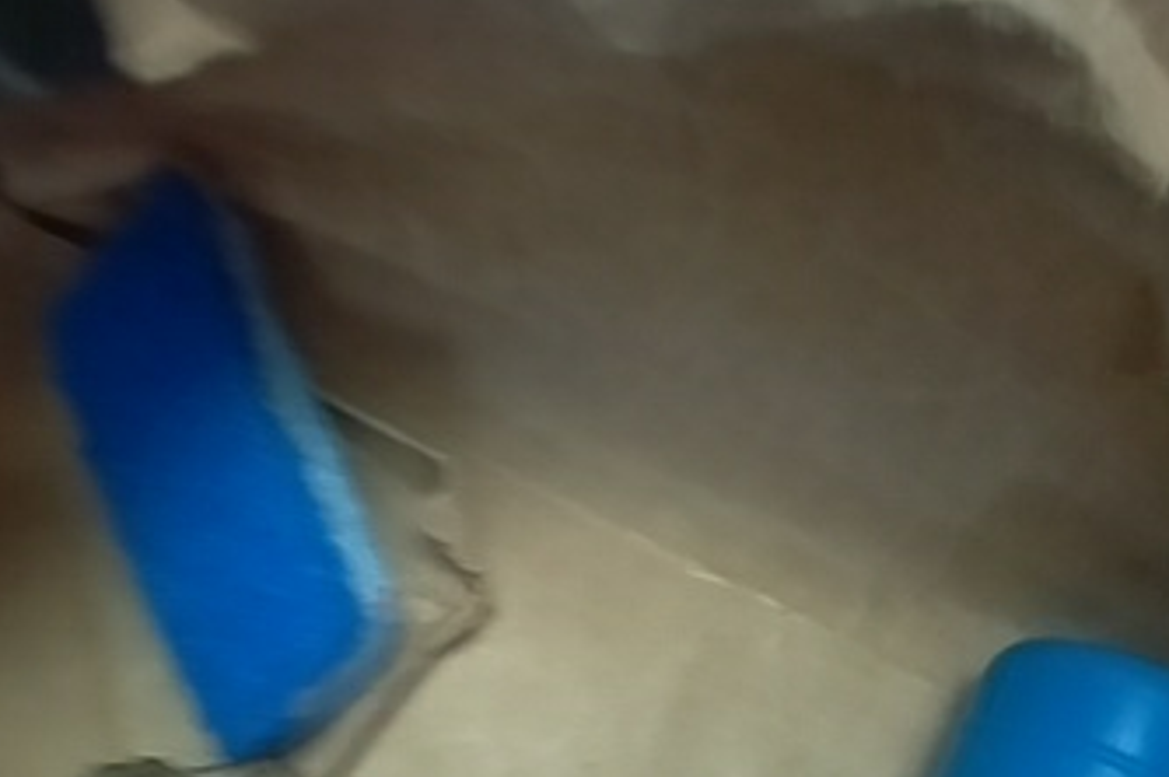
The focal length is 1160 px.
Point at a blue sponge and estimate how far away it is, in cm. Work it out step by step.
Pixel: (204, 439)
Endpoints: (116, 237), (330, 720)
Size in the image = √((330 − 116)² + (720 − 237)²) = 528 px
Physical size ≈ 7.1 cm
Distance from the camera = focal length × physical size / size in the image = 1160 × 7.1 / 528 = 15.6 cm
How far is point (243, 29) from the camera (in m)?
0.09
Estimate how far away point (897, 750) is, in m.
0.16
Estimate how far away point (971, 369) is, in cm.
14.8
